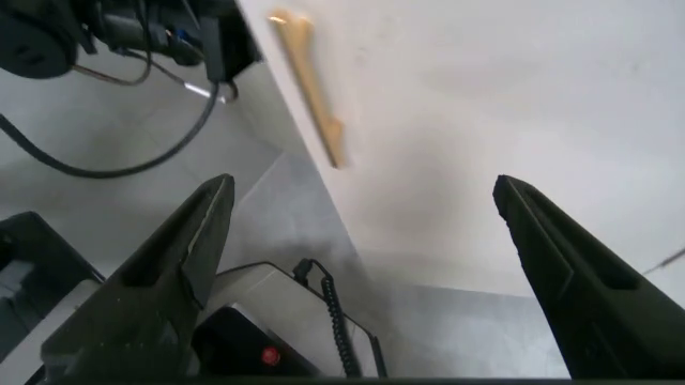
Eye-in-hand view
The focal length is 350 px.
Operator: Where along the depth axis is the surface at <262, 251>, counting from the camera?
a. 1461 millimetres
b. 917 millimetres
Robot: b
Operator: Could you check if the surface at <242, 304> is closer to the camera than 1100 millimetres?
a. No
b. Yes
Robot: b
Operator: How much distance separates the camera from the surface at <109, 88>?
a. 343 millimetres
b. 635 millimetres
c. 1178 millimetres
Robot: b
Operator: At what distance from the camera does the surface at <313, 235> appear?
a. 904 millimetres
b. 1540 millimetres
Robot: a
Operator: what's the real distance the surface at <262, 251> to the surface at <242, 304>
a. 151 millimetres
b. 103 millimetres
c. 220 millimetres
d. 71 millimetres
Robot: c
Operator: Estimate how far from the lens the surface at <148, 94> is.
a. 5177 millimetres
b. 2645 millimetres
c. 1351 millimetres
d. 690 millimetres
Robot: d
